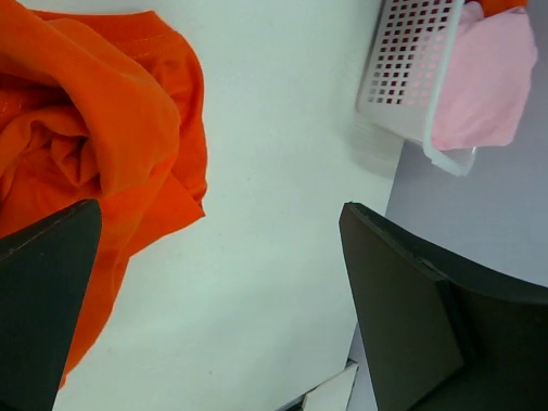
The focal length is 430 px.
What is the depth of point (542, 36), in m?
0.643
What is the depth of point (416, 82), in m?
0.464
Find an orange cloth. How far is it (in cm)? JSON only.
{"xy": [27, 112], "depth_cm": 17.9}
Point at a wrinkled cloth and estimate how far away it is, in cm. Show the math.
Position in the image: (485, 89)
Opposite edges: (471, 146), (505, 12)
Apparent size = √((505 − 471)² + (146 − 12)²) = 138 px
Actual size ≈ 17.5 cm
Distance from the camera = focal length × actual size ÷ apparent size = 430 × 17.5 ÷ 138 = 54.5 cm
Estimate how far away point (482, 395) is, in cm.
6.8
